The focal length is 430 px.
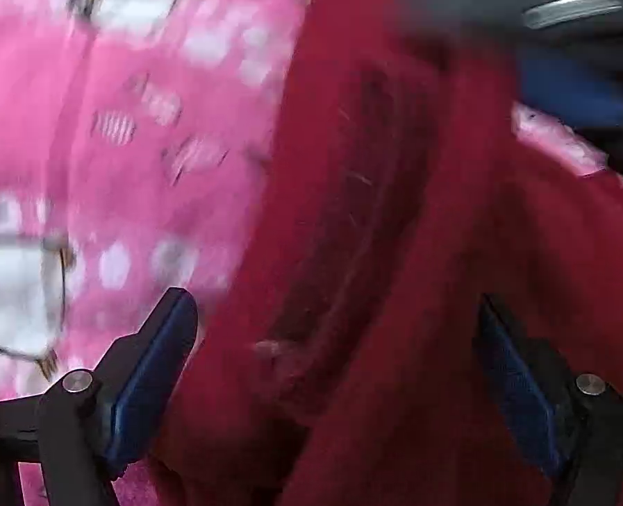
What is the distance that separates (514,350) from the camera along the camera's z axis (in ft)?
0.285

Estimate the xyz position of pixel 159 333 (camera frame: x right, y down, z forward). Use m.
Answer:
(-0.035, 0.019, 0.094)

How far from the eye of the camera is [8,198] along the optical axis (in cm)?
11.0

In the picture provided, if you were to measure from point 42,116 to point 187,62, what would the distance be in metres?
0.063

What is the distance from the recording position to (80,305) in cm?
12.0

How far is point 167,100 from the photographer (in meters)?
0.137

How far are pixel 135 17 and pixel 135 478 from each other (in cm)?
17.7

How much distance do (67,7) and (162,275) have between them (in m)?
0.127

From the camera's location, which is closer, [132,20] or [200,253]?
[200,253]

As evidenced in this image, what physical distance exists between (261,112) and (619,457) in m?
0.156

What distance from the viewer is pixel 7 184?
0.359 feet

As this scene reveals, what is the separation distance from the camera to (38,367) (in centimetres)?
11.0

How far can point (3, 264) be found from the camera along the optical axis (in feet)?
0.362

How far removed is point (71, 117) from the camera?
118 mm

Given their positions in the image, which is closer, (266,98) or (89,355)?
(89,355)

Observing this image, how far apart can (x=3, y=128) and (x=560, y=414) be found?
0.167 m

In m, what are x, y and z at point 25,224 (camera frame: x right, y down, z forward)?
(-0.090, -0.006, 0.113)

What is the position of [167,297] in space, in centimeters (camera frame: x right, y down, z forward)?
(-3.7, 1.2, 10.6)

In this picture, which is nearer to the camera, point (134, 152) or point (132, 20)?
point (134, 152)

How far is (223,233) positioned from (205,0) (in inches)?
5.11

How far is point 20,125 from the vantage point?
0.111 meters
